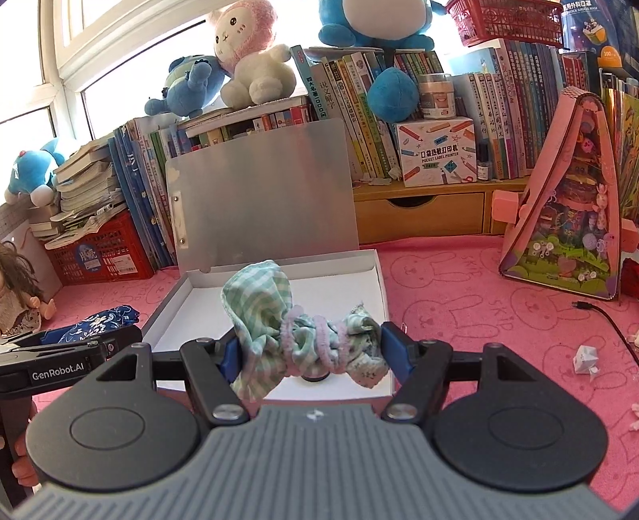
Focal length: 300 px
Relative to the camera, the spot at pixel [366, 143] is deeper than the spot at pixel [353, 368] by 33.4 centimeters.
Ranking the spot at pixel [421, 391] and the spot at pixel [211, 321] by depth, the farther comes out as the spot at pixel [211, 321].
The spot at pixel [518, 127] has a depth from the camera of 35.4 centimeters.
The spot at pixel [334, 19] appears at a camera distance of 35.3 centimeters.
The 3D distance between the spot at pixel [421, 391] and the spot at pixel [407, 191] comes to 39.2 centimeters.
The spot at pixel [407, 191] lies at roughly 41.8 centimeters from the camera.
